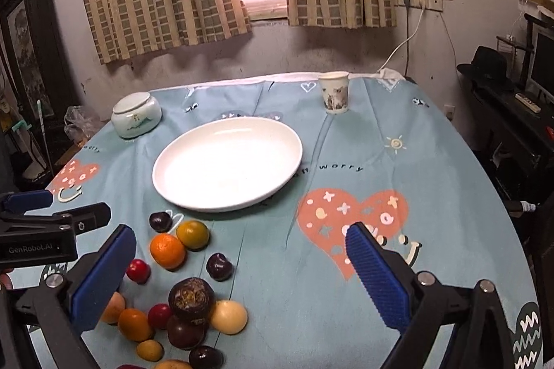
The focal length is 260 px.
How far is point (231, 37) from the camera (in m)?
1.139
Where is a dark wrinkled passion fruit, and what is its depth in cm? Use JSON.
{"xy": [191, 299], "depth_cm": 20.3}
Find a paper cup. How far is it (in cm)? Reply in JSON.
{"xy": [335, 92], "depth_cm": 49.5}
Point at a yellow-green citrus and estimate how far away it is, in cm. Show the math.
Location: (193, 235)
Endpoints: (182, 222), (205, 246)
Span in the image = sqrt((205 - 182)^2 + (246 - 222)^2) = 33 px
Actual span ≈ 4.2 cm
Depth = focal length * actual span / span in the image = 260 * 4.2 / 33 = 33.1 cm
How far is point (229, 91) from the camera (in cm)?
71.5
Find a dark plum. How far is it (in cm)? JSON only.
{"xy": [160, 221], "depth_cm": 34.2}
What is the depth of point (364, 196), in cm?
32.3
